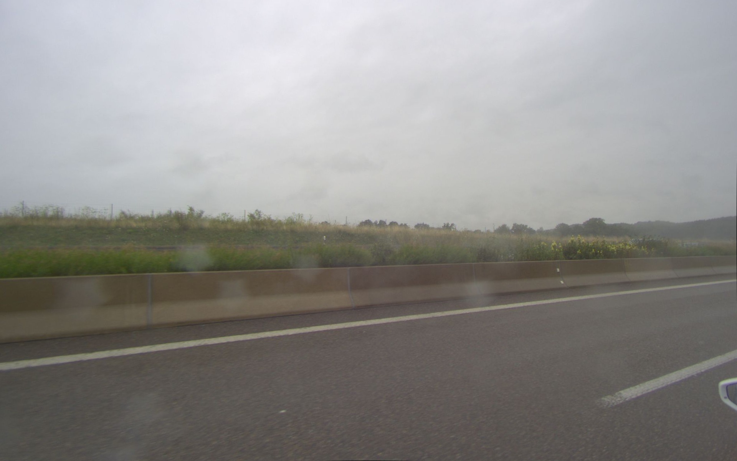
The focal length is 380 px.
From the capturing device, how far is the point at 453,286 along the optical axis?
9065 mm

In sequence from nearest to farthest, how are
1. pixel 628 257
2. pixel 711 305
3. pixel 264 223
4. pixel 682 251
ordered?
pixel 711 305, pixel 628 257, pixel 682 251, pixel 264 223

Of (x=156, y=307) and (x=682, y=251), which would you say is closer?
(x=156, y=307)

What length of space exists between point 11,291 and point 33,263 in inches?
28.3

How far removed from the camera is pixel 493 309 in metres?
7.94

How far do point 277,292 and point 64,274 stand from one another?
11.1 ft

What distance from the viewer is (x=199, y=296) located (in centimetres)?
630

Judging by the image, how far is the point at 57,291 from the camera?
5.42 metres

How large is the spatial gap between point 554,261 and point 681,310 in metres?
3.58

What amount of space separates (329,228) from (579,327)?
27232 mm

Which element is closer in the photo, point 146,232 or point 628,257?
point 628,257

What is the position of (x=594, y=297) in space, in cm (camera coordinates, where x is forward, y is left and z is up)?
(942, -556, -154)

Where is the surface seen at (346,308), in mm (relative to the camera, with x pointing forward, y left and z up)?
(7443, 494, -1428)

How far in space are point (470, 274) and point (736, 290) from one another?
27.1ft

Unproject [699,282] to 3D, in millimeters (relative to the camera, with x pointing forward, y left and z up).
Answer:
(13026, -11328, -1634)

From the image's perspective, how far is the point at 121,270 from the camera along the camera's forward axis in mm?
6112

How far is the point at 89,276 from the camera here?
237 inches

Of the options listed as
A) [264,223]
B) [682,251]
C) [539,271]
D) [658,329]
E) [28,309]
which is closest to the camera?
[28,309]

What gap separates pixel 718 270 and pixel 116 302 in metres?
22.1

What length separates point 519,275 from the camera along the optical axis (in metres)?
10.3

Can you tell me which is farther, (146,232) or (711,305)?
(146,232)

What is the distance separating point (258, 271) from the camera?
6980 mm

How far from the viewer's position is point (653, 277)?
45.3 feet
